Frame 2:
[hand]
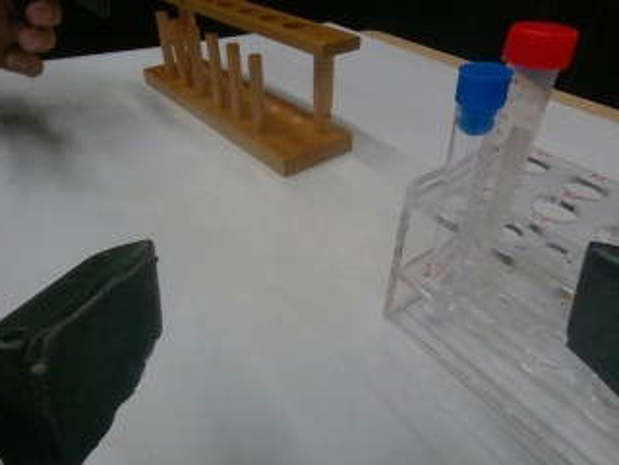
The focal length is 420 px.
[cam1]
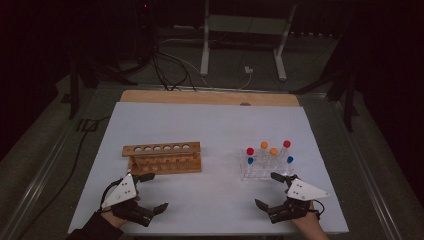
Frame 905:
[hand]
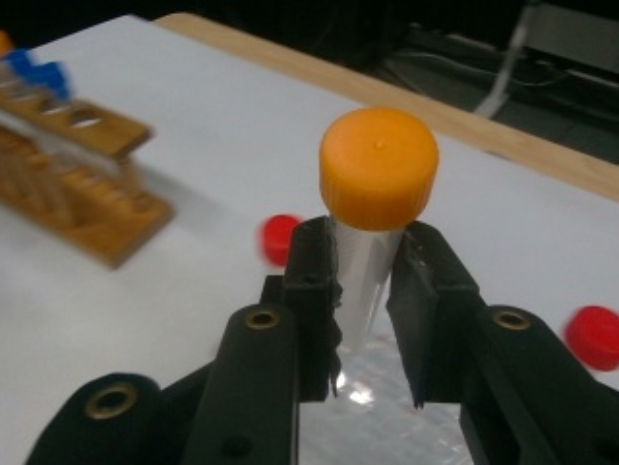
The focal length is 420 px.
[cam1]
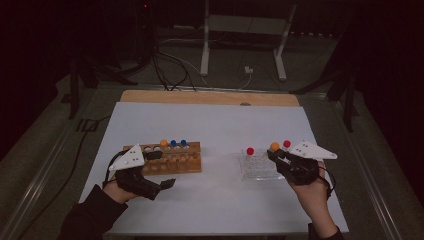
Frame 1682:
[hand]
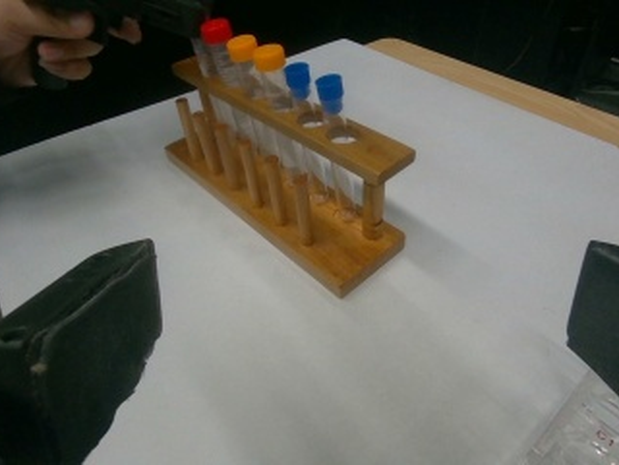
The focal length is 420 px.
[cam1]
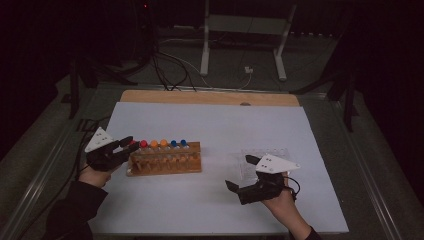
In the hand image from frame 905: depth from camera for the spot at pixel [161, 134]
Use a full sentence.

The spot at pixel [161, 134] appears at a camera distance of 423 mm.

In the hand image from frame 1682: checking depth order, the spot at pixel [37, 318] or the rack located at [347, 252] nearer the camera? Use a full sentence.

Between the rack located at [347, 252] and the spot at pixel [37, 318], the nearer to the camera turns out to be the spot at pixel [37, 318].

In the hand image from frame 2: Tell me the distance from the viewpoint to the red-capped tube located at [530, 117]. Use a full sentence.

Along the camera's viewing axis, the red-capped tube located at [530, 117] is 143 mm out.

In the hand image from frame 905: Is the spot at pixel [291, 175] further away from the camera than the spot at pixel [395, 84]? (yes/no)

no

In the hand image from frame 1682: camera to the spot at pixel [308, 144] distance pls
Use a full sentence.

In camera coordinates, the spot at pixel [308, 144] has a depth of 277 mm.

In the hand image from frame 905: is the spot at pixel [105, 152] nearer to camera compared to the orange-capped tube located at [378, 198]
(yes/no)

no

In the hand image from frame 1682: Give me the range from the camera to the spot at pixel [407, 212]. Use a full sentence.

The spot at pixel [407, 212] sits 341 mm from the camera.

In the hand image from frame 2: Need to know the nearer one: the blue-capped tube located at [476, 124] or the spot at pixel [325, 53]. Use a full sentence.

Of the blue-capped tube located at [476, 124] and the spot at pixel [325, 53], the lower depth value goes to the blue-capped tube located at [476, 124].

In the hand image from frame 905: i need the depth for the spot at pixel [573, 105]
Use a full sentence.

The spot at pixel [573, 105] has a depth from the camera of 1695 mm.

